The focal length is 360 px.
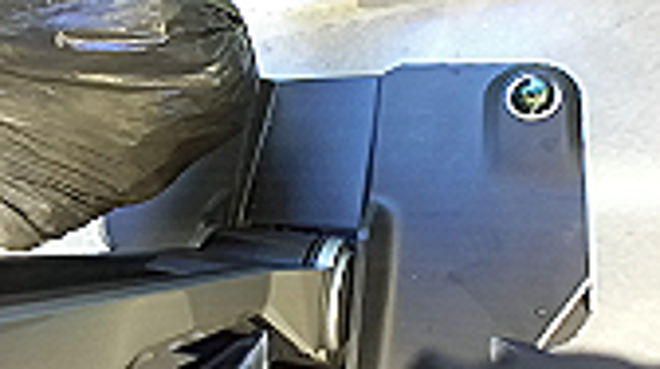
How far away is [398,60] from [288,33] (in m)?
0.275

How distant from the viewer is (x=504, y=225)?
375 mm

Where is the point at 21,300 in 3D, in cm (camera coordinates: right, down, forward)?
(-12.3, 4.7, 14.2)

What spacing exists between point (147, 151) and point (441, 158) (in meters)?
0.307

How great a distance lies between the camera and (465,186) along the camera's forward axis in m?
0.396

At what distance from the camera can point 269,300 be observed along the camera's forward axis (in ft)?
0.833

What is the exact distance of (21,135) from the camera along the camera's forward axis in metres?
0.269

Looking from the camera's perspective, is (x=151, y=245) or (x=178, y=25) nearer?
(x=178, y=25)

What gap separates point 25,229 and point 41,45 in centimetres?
15.2

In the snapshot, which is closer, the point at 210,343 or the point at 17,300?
the point at 17,300

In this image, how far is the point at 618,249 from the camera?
0.614 m

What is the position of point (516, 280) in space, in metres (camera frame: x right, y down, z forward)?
(0.191, 0.098, 0.360)

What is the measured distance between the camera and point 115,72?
0.273 metres

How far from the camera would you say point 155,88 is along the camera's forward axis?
0.950 ft

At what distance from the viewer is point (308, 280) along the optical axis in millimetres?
304

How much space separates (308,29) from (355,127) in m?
0.439

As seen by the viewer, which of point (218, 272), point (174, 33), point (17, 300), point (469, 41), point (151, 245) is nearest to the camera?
point (17, 300)

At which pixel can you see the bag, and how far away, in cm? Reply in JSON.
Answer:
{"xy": [119, 119], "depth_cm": 28.8}
